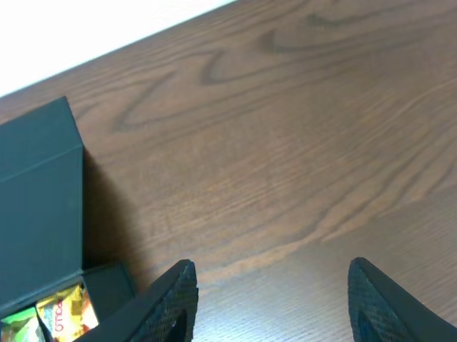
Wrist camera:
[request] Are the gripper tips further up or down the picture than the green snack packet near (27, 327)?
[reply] up
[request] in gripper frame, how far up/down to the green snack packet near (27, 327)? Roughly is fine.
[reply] 0.23 m down
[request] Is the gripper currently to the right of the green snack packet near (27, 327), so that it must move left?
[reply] yes
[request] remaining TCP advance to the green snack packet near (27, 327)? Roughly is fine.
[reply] 0.17 m
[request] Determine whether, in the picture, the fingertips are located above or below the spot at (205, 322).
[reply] above
